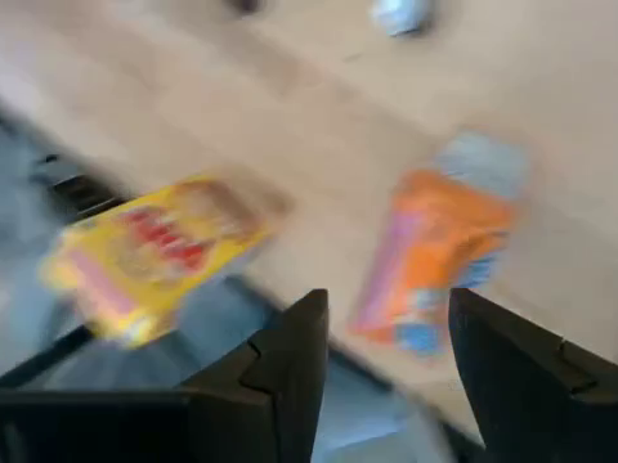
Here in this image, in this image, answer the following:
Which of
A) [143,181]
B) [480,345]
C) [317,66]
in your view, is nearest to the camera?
[480,345]

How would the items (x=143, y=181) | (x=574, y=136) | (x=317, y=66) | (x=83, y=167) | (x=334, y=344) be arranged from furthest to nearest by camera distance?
1. (x=83, y=167)
2. (x=143, y=181)
3. (x=334, y=344)
4. (x=317, y=66)
5. (x=574, y=136)

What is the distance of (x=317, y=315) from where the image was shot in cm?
8.7

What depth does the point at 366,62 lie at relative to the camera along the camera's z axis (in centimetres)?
24.4

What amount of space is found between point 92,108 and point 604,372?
409 millimetres

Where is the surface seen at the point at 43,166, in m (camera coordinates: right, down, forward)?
(-0.256, -0.063, 0.428)

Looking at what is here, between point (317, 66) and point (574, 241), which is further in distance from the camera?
point (317, 66)

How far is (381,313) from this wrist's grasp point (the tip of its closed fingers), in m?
0.049

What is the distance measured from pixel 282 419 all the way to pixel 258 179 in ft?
0.869

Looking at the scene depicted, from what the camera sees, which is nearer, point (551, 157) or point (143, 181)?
point (551, 157)

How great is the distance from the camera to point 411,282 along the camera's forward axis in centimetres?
14.0

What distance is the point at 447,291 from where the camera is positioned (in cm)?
13.7

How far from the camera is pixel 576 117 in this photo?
201 mm

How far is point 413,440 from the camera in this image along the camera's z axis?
0.309 metres

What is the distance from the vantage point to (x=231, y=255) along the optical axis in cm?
29.3

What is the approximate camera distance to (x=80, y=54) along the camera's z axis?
355 mm

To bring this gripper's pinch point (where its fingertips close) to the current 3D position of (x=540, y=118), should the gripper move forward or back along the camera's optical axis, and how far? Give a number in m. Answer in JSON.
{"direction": "forward", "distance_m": 0.102}

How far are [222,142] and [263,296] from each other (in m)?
0.132

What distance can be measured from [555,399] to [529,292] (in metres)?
0.215

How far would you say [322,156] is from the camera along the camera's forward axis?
28.2 centimetres

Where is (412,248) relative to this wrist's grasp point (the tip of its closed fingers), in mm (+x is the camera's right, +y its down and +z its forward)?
(14, -14, 29)

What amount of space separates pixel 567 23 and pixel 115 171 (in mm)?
362

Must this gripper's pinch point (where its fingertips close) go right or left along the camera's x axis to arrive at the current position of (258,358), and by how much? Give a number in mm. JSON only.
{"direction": "left", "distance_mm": 29}

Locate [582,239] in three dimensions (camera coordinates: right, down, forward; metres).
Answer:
(0.155, 0.005, 0.220)

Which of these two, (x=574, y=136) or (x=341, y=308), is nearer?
(x=574, y=136)

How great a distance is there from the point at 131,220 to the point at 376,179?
15.7 centimetres

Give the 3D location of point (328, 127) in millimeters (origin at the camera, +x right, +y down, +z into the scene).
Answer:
(14, -67, 272)
